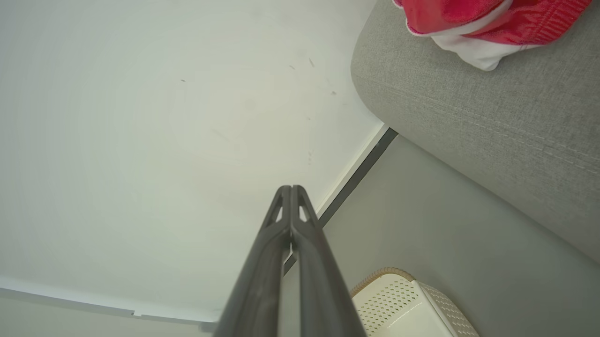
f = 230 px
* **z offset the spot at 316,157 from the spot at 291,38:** 18.5 cm
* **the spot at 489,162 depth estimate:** 20.6 cm
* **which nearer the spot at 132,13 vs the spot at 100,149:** The spot at 132,13
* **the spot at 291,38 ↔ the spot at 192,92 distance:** 26.2 cm
